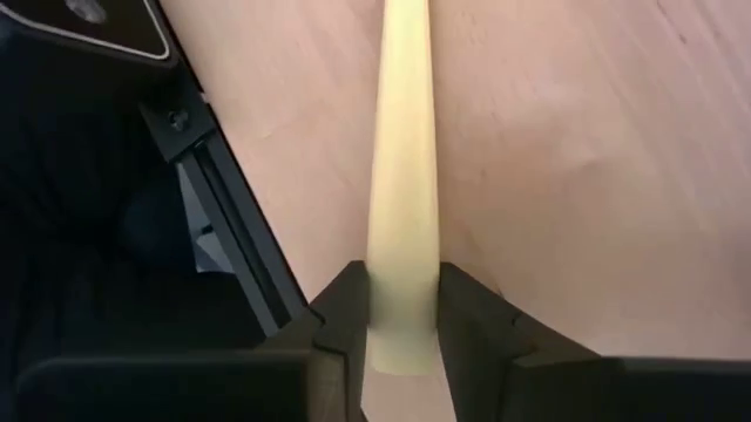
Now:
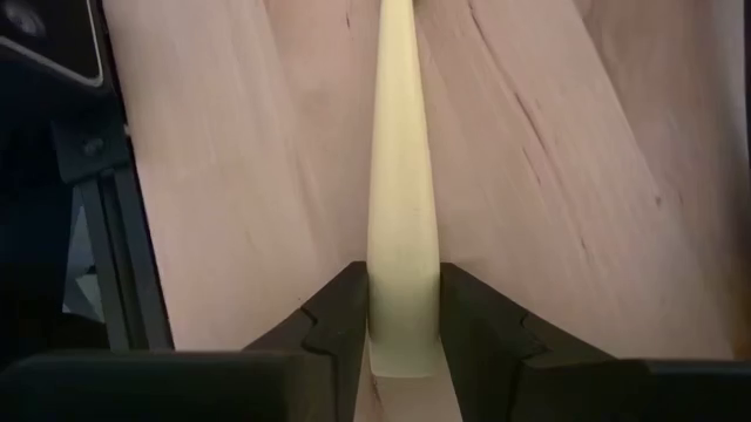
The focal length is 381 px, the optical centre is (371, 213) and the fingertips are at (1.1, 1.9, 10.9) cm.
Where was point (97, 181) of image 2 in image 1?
[194, 154]
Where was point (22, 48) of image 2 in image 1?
[90, 39]
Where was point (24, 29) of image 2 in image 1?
[87, 19]
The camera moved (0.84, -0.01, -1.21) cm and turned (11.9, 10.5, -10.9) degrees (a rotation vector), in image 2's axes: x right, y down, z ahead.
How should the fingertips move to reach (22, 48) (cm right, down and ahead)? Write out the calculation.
In image 1: (90, 39)
Lens distortion: too large to triangulate
Depth: about 9.9 cm
Right of the camera = (x - centre x) * depth / focal length = (22 - 371) * 9.9 / 381 = -9.1 cm
Down from the camera = (y - centre y) * depth / focal length = (48 - 213) * 9.9 / 381 = -4.3 cm
From the fingertips = (right, down, depth) - fingertips = (-9.1, -4.3, 9.9) - (1.1, 1.9, 10.9) = (-10.2, -6.2, -1.0) cm
Between the fingers? no
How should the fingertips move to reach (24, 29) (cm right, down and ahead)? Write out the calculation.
In image 1: (87, 19)
Lens distortion: too large to triangulate
Depth: about 10.2 cm
Right of the camera = (x - centre x) * depth / focal length = (24 - 371) * 10.2 / 381 = -9.3 cm
Down from the camera = (y - centre y) * depth / focal length = (29 - 213) * 10.2 / 381 = -4.9 cm
From the fingertips = (right, down, depth) - fingertips = (-9.3, -4.9, 10.2) - (1.1, 1.9, 10.9) = (-10.4, -6.8, -0.7) cm
Between the fingers? no
